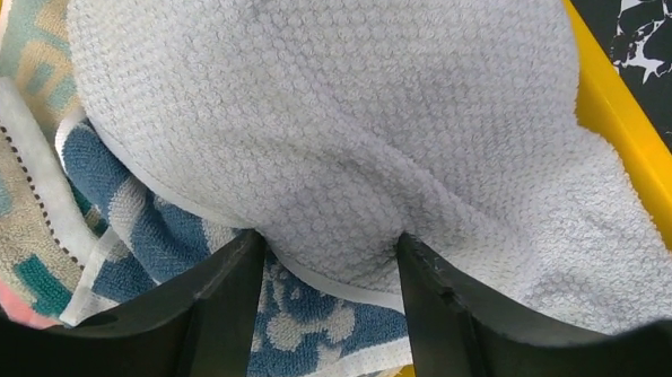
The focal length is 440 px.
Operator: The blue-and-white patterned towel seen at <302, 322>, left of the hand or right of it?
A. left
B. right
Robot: A
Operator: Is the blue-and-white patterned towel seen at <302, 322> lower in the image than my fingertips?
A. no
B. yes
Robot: B
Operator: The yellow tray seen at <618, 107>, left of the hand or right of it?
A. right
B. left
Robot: A
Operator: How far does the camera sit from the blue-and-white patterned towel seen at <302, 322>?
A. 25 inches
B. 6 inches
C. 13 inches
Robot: B
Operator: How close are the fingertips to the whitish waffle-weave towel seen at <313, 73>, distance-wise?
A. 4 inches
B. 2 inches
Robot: B
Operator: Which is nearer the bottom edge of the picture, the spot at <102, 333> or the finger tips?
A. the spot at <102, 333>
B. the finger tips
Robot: A
